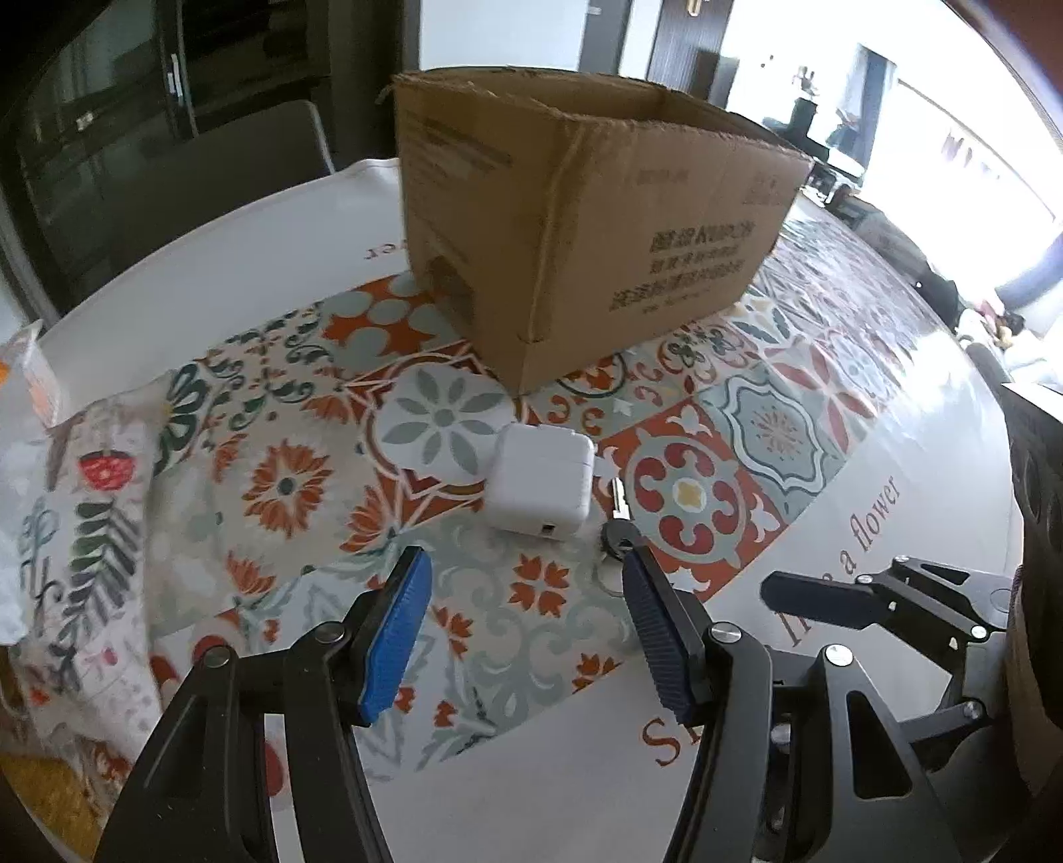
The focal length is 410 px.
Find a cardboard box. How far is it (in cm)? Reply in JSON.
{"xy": [581, 217], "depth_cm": 13.4}
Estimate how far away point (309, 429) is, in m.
0.204
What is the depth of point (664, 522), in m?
0.196
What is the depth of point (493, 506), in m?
0.166
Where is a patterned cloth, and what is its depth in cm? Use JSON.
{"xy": [330, 439], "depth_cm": 20.2}
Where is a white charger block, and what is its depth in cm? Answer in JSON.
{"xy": [540, 477], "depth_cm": 17.1}
